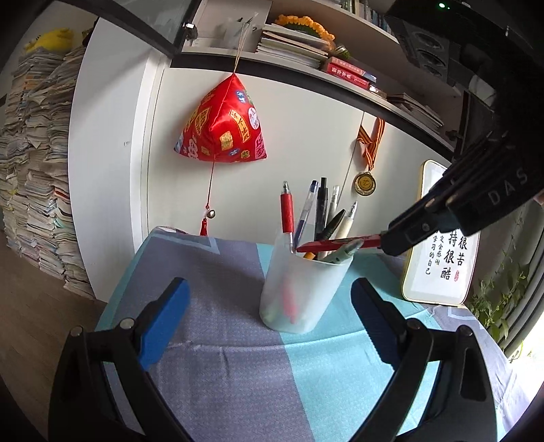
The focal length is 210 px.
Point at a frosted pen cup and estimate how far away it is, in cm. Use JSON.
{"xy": [299, 289], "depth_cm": 16.1}
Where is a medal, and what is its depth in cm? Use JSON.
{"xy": [363, 183], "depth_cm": 53.9}
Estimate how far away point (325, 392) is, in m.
0.131
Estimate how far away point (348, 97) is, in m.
0.462
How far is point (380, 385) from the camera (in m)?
0.137
